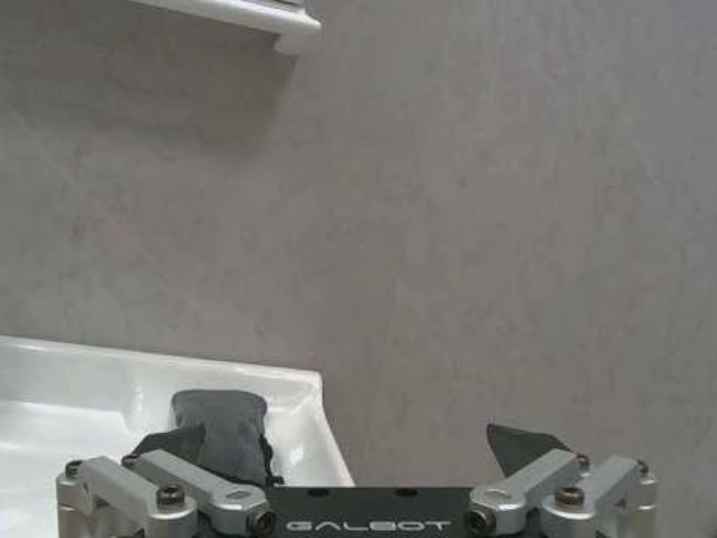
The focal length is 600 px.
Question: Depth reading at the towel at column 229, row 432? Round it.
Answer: Approximately 57 cm.

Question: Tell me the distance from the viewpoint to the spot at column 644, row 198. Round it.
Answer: Approximately 79 cm.

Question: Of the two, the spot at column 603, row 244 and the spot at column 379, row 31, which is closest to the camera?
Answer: The spot at column 379, row 31.

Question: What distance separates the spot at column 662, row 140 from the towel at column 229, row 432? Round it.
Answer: Approximately 64 cm.

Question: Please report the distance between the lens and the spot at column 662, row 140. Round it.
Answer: Approximately 78 cm.

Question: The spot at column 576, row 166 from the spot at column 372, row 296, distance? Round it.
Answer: Approximately 30 cm.

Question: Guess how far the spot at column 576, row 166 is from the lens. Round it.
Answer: Approximately 76 cm.

